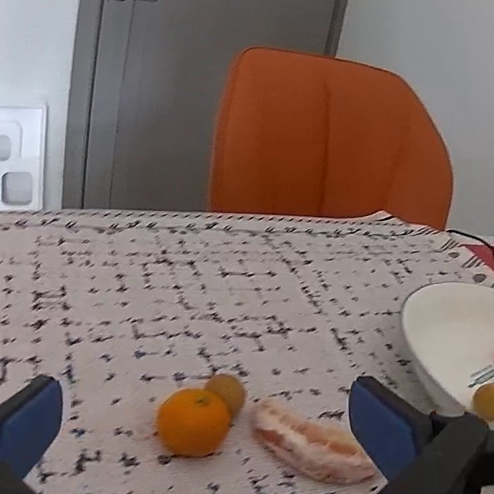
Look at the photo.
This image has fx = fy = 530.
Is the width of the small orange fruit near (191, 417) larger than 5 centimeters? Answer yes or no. no
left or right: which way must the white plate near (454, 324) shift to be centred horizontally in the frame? left
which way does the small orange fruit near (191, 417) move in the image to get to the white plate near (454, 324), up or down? up
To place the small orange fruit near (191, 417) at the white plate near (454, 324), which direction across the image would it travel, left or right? right
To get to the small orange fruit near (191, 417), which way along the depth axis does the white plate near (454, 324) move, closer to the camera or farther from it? closer
